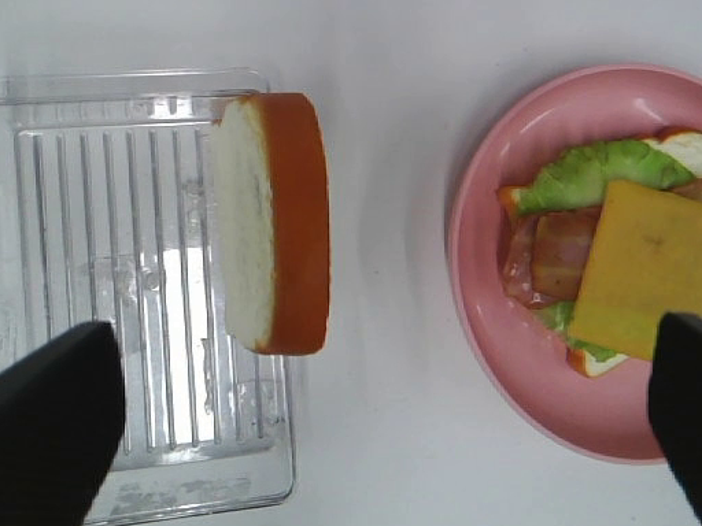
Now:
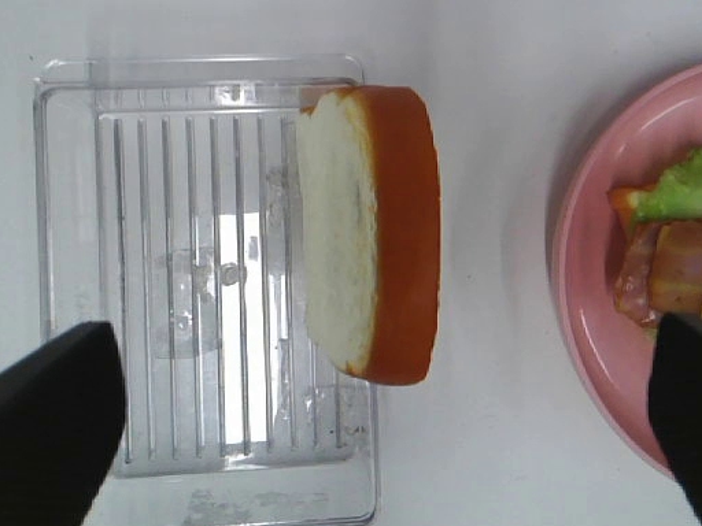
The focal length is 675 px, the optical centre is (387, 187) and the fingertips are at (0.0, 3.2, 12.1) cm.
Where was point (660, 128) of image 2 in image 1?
[538, 131]
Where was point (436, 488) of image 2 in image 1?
[352, 470]
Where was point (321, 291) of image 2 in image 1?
[234, 283]
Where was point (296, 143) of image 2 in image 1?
[211, 153]
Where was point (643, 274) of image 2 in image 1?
[526, 261]
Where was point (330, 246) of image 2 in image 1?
[238, 239]
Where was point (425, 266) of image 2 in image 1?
[316, 244]
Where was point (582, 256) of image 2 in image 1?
[474, 249]
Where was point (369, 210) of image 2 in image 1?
[266, 199]
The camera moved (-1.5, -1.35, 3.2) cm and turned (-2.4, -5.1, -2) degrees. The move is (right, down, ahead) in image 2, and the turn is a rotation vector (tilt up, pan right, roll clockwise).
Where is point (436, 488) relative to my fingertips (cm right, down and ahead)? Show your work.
Match in image 1: (352, 470)
Lens distortion: small
With the camera's turn undone = (352, 470) rotated by (2.4, 5.1, 2) degrees = (403, 437)
Shift in y = 437 - 488 = -51 px
Pixels from centre = 437 - 187 = 250 px
Depth = (focal length * move down - pixels from centre * move ahead) / shift = (675 * (-1.35) - 250 * 3.2) / (-51) = (-911.25 - 800) / (-51) = -1711.25 / (-51) = 33.6 cm
Right of the camera = (x - centre x) * depth / focal length = (436 - 387) * 33.6 / 675 = 2.4 cm
Down from the camera = (y - centre y) * depth / focal length = (488 - 187) * 33.6 / 675 = 15.0 cm
Offset = (right, down, depth) - fingertips = (2.4, 15.0, 33.6) - (0.0, 3.2, 12.1) = (2.4, 11.8, 21.5) cm
Between the fingers? no
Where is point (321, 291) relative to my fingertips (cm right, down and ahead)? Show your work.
Match in image 1: (234, 283)
Lens distortion: small
With the camera's turn undone = (234, 283) rotated by (2.4, 5.1, 2) degrees = (294, 249)
Shift in y = 249 - 291 = -42 px
Pixels from centre = 249 - 187 = 62 px
Depth = (focal length * move down - pixels from centre * move ahead) / shift = (675 * (-1.35) - 62 * 3.2) / (-42) = (-911.25 - 198.4) / (-42) = -1109.65 / (-42) = 26.4 cm
Right of the camera = (x - centre x) * depth / focal length = (321 - 387) * 26.4 / 675 = -2.6 cm
Down from the camera = (y - centre y) * depth / focal length = (291 - 187) * 26.4 / 675 = 4.1 cm
Offset = (right, down, depth) - fingertips = (-2.6, 4.1, 26.4) - (0.0, 3.2, 12.1) = (-2.6, 0.9, 14.3) cm
Between the fingers? no
